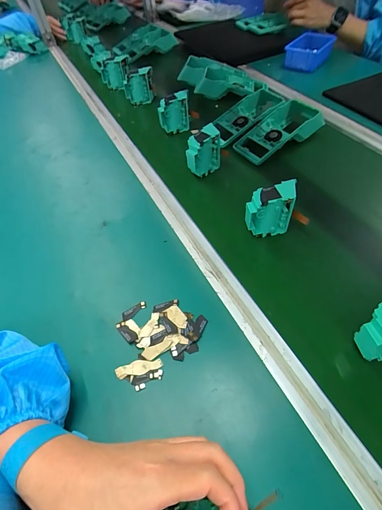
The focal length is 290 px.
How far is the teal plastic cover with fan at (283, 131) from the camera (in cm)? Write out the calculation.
Opposite edges: (246, 159), (313, 107)
Actual size ≈ 17.6 cm
Size in the image = √((313 − 246)² + (159 − 107)²) = 85 px
Distance from the camera = focal length × actual size / size in the image = 290 × 17.6 / 85 = 60.0 cm
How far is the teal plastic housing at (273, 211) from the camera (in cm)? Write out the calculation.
Opposite edges: (274, 185), (274, 236)
Actual size ≈ 7.8 cm
Size in the image = 236 − 185 = 51 px
Distance from the camera = focal length × actual size / size in the image = 290 × 7.8 / 51 = 44.4 cm
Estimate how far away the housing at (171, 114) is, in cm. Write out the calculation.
Opposite edges: (174, 93), (174, 134)
Actual size ≈ 9.4 cm
Size in the image = 134 − 93 = 41 px
Distance from the camera = focal length × actual size / size in the image = 290 × 9.4 / 41 = 66.5 cm
